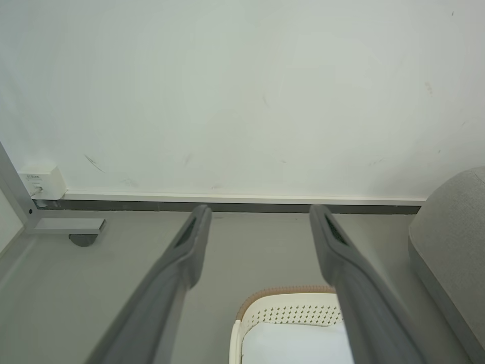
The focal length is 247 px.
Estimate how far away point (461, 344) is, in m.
0.526
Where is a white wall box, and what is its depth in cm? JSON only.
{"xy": [43, 182], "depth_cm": 66.9}
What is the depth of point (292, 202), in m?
0.821
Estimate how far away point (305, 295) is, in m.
0.466
